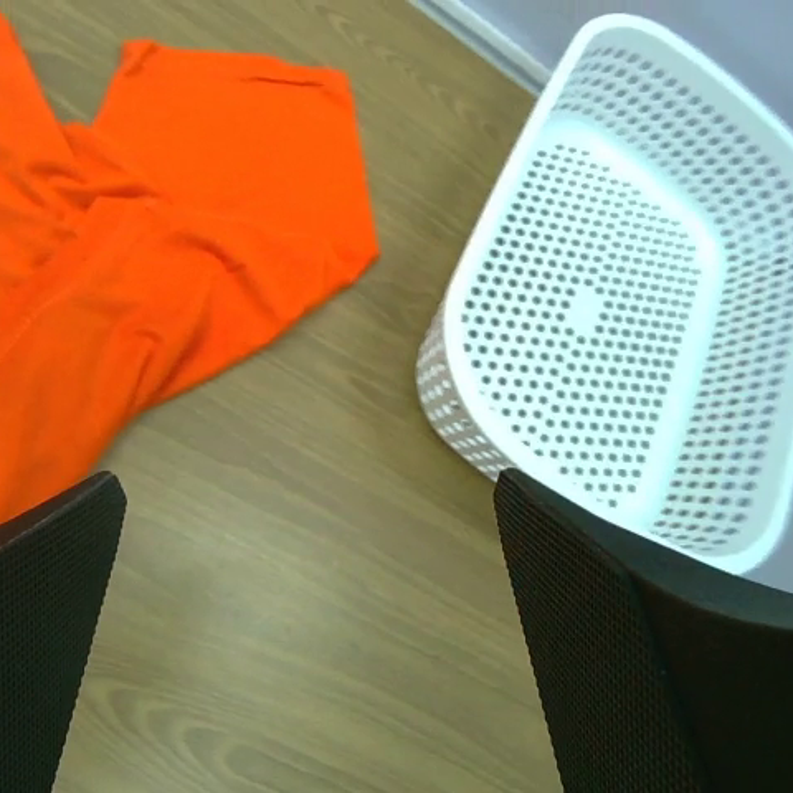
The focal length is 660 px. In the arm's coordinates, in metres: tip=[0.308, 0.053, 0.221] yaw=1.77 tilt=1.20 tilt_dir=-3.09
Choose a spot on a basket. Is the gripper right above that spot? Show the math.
Basket: pixel (625, 342)
Where the gripper would land: (180, 551)
Gap right in the image ~ 0.310 m
Gap up in the image ~ 0.151 m
Image right, in the arm's axes = (cos(yaw), sin(yaw)) = (cos(1.77), sin(1.77)) = (-0.198, 0.980)
Image up, in the arm's axes = (-sin(yaw), cos(yaw)) = (-0.980, -0.198)
Move = gap right * image right + gap up * image up = 0.310 * (-0.198, 0.980) + 0.151 * (-0.980, -0.198) = (-0.209, 0.274) m
Goal = tip + move = (0.308, 0.053) + (-0.209, 0.274) = (0.099, 0.327) m
Length of the move = sqrt((-0.209)**2 + 0.274**2) = 0.345 m
Lined up (within 0.02 m)? 0.345 >= 0.02, so no
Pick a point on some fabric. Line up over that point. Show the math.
Fabric: pixel (18, 280)
Where the gripper would land: (180, 551)
Gap right in the image ~ -0.092 m
Gap up in the image ~ 0.137 m
Image right, in the arm's axes = (cos(yaw), sin(yaw)) = (cos(1.77), sin(1.77)) = (-0.198, 0.980)
Image up, in the arm's axes = (-sin(yaw), cos(yaw)) = (-0.980, -0.198)
Move = gap right * image right + gap up * image up = -0.092 * (-0.198, 0.980) + 0.137 * (-0.980, -0.198) = (-0.116, -0.117) m
Goal = tip + move = (0.308, 0.053) + (-0.116, -0.117) = (0.192, -0.064) m
Length of the move = sqrt((-0.116)**2 + (-0.117)**2) = 0.165 m
Lined up before moving (within 0.02 m)? 0.165 >= 0.02, so no
